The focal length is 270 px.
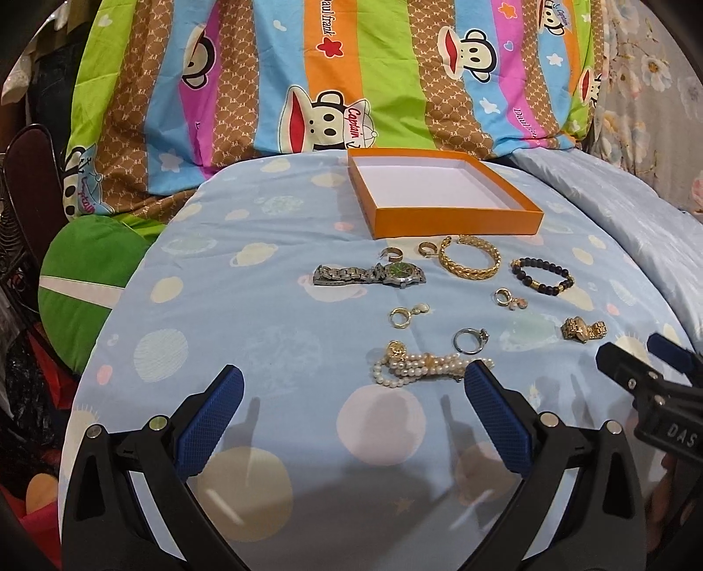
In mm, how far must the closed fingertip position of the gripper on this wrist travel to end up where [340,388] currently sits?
25

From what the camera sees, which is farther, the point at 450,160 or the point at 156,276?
the point at 450,160

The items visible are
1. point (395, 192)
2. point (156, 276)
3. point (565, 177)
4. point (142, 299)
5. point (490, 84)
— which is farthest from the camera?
point (490, 84)

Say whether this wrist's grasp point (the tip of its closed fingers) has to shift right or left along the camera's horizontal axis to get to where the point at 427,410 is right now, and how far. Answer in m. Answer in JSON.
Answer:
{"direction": "right", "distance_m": 0.041}

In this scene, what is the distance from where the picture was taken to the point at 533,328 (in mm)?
167

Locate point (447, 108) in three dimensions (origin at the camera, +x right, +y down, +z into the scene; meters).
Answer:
(0.232, -0.426, 0.519)

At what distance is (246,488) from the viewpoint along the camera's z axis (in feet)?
0.32

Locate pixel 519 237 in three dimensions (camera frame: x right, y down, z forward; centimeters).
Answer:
(18.9, -5.4, 25.8)

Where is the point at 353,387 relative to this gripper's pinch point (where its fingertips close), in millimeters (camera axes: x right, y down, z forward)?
(1, 22, 12)

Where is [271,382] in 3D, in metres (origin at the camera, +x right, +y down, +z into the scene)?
(-0.046, 0.055, 0.142)

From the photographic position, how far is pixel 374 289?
199 mm

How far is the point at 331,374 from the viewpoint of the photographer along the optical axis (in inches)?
5.82

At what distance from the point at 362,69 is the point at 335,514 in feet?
2.38

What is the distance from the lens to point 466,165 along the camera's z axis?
397mm

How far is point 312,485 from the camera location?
10.1cm

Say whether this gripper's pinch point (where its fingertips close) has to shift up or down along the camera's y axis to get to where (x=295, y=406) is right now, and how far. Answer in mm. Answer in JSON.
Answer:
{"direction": "down", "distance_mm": 30}

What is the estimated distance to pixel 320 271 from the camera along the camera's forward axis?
0.20m

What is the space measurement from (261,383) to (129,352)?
0.375ft

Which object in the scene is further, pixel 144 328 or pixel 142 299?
pixel 142 299

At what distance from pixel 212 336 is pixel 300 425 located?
0.09m

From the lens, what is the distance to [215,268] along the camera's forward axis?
0.22m

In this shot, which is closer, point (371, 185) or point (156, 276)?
point (156, 276)

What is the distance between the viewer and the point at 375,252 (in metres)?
0.23

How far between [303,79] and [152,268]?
0.49 meters

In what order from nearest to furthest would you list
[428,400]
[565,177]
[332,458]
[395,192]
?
[332,458], [428,400], [395,192], [565,177]

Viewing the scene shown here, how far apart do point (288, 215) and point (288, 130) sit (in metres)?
0.34

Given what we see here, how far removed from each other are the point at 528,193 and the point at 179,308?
513mm
